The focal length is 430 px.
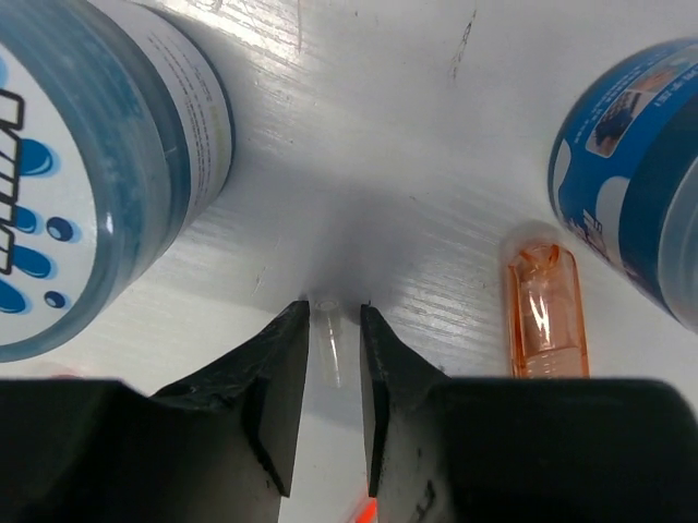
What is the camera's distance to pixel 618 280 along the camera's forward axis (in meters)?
0.14

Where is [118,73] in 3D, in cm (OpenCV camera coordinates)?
(-3.7, -3.0, 6.7)

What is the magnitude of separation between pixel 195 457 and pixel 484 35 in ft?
0.39

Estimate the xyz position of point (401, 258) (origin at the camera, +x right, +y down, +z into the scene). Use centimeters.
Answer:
(1.7, -0.2, 14.2)

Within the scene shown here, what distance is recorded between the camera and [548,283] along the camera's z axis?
0.13 m

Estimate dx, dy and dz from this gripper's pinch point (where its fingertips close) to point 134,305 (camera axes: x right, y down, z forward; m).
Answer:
(-0.069, -0.002, 0.000)

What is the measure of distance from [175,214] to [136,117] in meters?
0.02

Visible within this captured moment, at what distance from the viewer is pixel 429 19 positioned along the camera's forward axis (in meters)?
0.11

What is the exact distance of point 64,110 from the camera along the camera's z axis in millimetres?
57

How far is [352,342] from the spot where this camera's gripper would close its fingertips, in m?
0.01

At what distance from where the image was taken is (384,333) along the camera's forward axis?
111 mm

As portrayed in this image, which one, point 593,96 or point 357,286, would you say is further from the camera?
point 357,286

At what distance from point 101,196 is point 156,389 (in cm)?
12.5

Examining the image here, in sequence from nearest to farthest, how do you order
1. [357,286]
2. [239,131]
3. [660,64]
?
[660,64]
[239,131]
[357,286]

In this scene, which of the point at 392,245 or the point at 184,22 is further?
the point at 392,245

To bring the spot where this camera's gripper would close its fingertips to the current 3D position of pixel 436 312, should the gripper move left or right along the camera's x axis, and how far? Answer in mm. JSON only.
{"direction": "right", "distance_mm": 37}

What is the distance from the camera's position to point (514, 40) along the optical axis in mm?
114

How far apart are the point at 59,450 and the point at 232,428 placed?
0.106ft

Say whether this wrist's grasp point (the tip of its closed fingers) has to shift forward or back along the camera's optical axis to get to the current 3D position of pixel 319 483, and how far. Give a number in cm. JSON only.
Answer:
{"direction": "forward", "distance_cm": 3.8}

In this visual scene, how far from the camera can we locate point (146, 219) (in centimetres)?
7.3

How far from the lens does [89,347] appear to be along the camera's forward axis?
0.16 m

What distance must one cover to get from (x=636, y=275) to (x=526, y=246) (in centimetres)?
4.3

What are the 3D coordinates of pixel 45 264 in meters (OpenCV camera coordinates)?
(-0.048, 0.000, 0.067)

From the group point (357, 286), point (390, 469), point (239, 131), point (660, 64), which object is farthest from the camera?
point (357, 286)

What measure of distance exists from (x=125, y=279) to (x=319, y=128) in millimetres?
71

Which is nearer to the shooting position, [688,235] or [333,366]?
[688,235]

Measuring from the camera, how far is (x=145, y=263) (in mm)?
82
